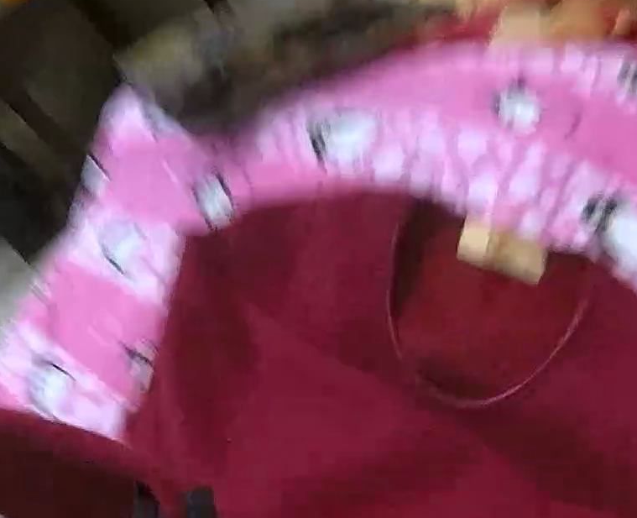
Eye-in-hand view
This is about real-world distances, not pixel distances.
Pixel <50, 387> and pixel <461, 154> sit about 37 centimeters from each other.
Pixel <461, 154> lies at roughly 30 centimeters from the camera.
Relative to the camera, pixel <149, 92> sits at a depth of 38 centimeters.
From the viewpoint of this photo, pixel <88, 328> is 40 centimeters away.
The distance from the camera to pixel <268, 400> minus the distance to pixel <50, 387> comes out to -11 centimeters.
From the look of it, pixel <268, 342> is 30 centimeters from the camera.
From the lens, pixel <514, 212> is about 27 centimeters away.
